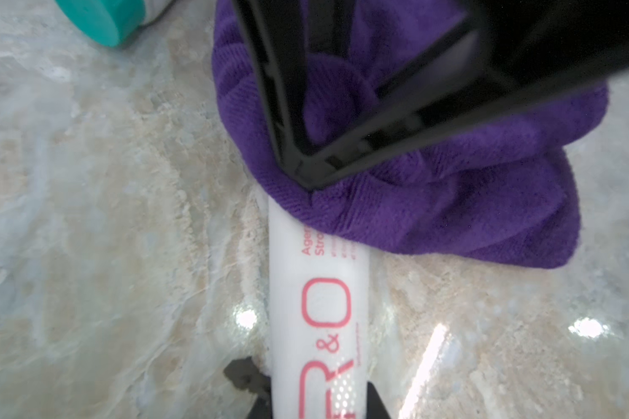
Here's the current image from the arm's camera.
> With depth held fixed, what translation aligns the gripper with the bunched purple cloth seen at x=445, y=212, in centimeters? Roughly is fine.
You'd go 5 cm to the right and 5 cm up.
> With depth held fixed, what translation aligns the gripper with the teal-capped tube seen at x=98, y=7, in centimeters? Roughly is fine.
You'd go 9 cm to the left and 11 cm up.
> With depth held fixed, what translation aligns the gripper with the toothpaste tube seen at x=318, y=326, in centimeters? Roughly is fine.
You'd go 0 cm to the left and 3 cm up.
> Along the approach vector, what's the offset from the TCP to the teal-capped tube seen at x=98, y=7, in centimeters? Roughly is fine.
Estimated 7 cm.
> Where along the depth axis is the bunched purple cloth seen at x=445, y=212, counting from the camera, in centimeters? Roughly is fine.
Approximately 10 cm.
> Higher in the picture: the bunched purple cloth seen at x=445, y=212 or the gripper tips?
The bunched purple cloth seen at x=445, y=212 is higher in the picture.
